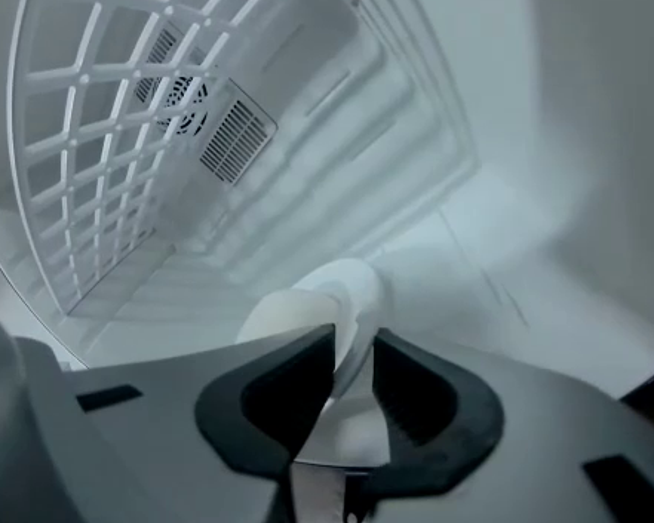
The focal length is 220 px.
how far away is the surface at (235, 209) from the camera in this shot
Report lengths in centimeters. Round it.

~27 cm

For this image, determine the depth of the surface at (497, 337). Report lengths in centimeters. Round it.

~9 cm

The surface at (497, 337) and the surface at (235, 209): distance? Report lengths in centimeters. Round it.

~28 cm

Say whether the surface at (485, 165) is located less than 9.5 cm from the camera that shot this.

nope

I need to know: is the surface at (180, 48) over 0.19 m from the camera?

nope

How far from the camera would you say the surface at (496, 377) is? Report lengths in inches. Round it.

~2 in

